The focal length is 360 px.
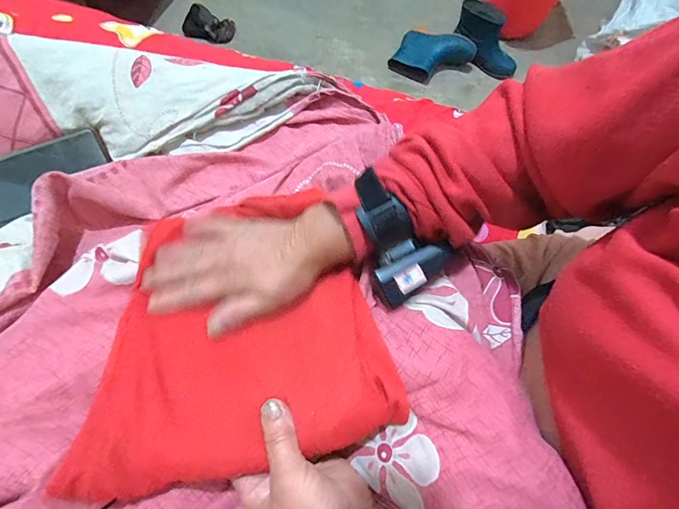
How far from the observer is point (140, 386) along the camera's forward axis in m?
0.267

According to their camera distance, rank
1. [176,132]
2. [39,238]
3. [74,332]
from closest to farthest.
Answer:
[74,332]
[39,238]
[176,132]

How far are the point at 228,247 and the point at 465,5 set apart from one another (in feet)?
3.740

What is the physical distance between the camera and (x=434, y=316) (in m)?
0.288

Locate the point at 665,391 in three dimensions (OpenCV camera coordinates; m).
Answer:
(0.148, 0.062, 0.165)

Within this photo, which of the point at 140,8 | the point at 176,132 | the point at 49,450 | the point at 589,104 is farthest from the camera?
the point at 140,8

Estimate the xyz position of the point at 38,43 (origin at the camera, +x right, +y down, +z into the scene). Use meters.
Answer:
(-0.354, -0.248, 0.429)

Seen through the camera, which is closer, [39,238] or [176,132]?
[39,238]

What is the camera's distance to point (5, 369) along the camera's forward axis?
276mm

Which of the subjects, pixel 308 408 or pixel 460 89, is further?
pixel 460 89

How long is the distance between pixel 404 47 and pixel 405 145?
3.284 ft

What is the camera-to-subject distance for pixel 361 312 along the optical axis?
294 mm

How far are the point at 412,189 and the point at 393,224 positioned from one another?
30 mm

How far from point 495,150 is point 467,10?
1.070 m

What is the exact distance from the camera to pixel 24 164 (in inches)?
17.11

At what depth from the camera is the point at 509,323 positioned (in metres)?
0.303

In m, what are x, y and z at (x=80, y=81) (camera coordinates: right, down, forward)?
(-0.308, -0.206, 0.434)

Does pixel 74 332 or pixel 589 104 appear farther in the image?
pixel 74 332

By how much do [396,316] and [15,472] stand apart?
0.275m

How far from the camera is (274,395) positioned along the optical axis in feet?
0.874

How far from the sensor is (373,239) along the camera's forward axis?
28.3cm

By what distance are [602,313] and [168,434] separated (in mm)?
281

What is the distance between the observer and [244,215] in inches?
13.59
